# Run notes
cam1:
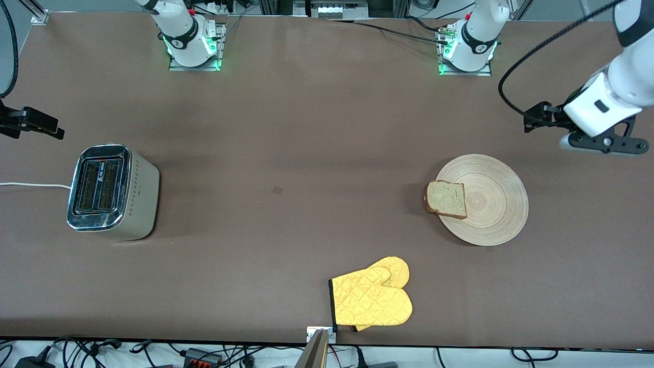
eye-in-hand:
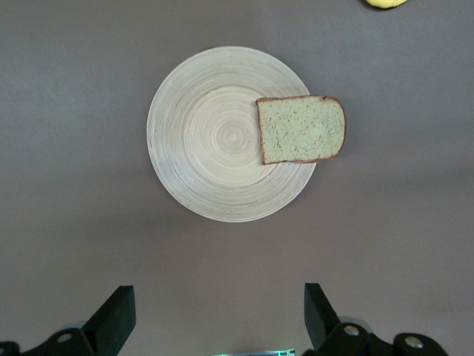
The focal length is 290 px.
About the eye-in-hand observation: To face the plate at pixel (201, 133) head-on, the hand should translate 6.0 centimeters to the left and 11.8 centimeters up.
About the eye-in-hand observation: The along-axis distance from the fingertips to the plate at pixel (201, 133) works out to 37.1 centimeters.
